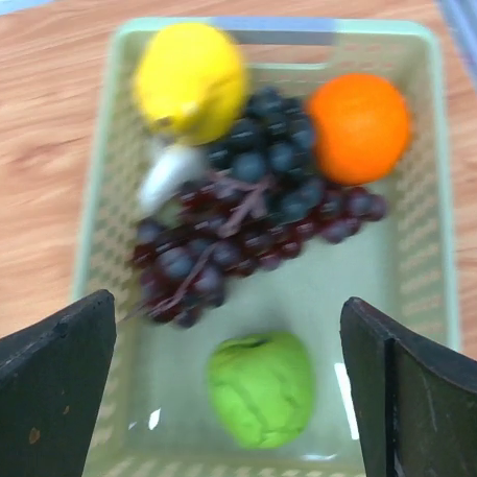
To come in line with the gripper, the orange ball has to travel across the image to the left.
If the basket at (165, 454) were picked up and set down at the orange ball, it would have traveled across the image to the right.
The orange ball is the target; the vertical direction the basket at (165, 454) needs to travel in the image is up.
